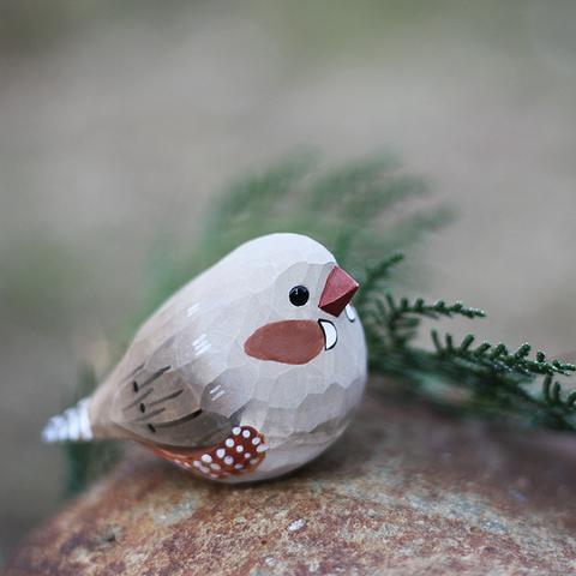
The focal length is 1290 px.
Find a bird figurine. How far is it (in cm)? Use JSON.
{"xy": [239, 366], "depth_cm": 28.8}
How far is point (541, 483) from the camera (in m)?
0.33
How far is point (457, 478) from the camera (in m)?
0.32
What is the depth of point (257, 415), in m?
0.29
